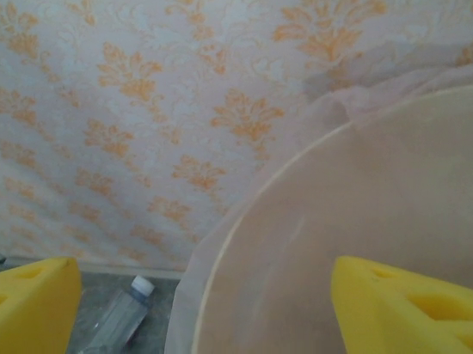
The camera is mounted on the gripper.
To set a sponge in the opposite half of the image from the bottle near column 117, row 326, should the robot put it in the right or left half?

Right.

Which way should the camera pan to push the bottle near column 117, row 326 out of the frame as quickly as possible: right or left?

Right.

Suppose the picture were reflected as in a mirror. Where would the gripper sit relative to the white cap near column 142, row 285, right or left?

Left.

